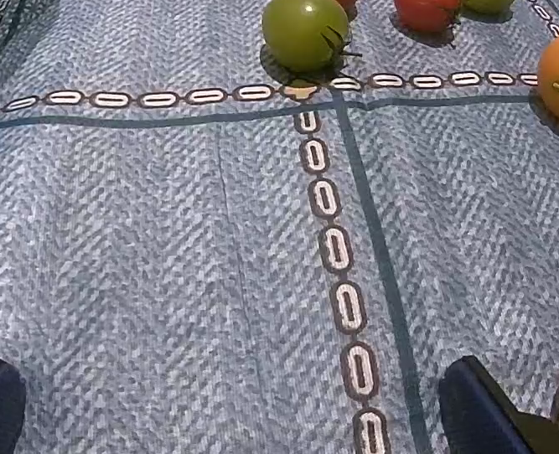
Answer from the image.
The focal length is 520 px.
which farther the spot at pixel 537,365 or the spot at pixel 390,219 - the spot at pixel 390,219
camera range to the spot at pixel 211,182 - 0.145 m
lens-to-spot at pixel 430,301 distance - 0.127 m
range to the spot at pixel 228,289 - 0.126 m
the spot at pixel 270,450 z distance from camera - 0.105 m
the spot at pixel 228,289 to the spot at pixel 390,219 straight line - 0.048 m
true distance the spot at pixel 211,182 to the spot at pixel 270,450 - 0.075 m
camera depth of the spot at pixel 519,345 - 0.120 m
